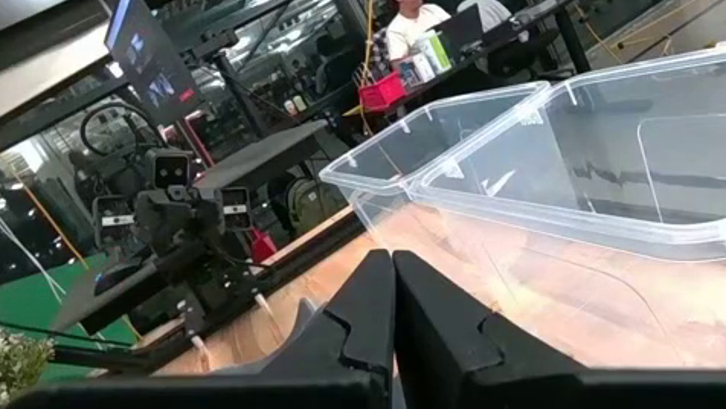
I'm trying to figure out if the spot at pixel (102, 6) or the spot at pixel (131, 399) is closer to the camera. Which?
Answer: spot at pixel (131, 399)
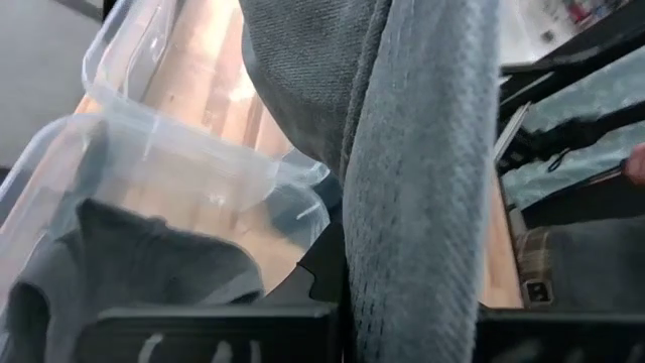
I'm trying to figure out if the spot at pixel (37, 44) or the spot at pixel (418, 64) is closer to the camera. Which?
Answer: spot at pixel (418, 64)
